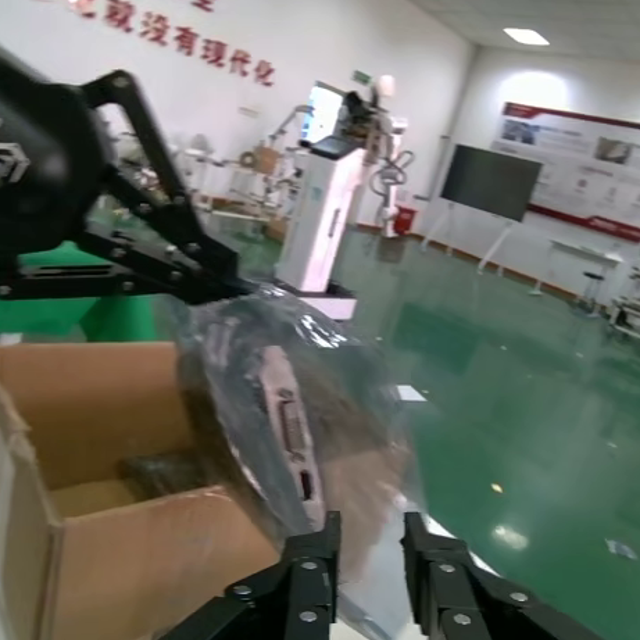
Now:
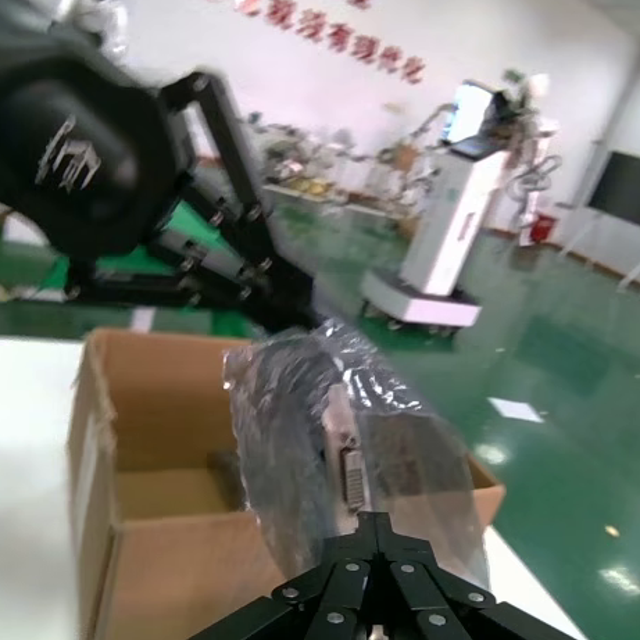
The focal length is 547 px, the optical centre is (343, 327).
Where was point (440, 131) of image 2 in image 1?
[299, 132]
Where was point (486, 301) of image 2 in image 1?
[361, 294]
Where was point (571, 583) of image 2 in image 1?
[468, 541]
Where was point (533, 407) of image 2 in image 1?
[415, 388]
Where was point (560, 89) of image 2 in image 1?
[405, 89]
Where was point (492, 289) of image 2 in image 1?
[364, 282]
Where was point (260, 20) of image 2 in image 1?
[98, 21]
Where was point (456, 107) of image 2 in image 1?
[311, 108]
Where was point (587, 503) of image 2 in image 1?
[473, 467]
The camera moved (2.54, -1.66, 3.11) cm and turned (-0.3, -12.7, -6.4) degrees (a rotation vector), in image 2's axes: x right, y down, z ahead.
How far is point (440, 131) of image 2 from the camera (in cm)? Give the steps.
Match in image 1: (299, 132)
Lens distortion: small
Without the rotation = (299, 132) rotated by (0.3, 12.7, 6.4) degrees = (443, 130)
Shift in x = 443 - 440 = 3 px, too small to triangulate
Depth ≈ 633.3 cm
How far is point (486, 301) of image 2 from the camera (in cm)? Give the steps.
Match in image 1: (361, 294)
Lens distortion: small
Without the rotation = (361, 294) rotated by (0.3, 12.7, 6.4) degrees = (489, 299)
Shift in x = 489 - 486 = 3 px, too small to triangulate
Depth ≈ 451.4 cm
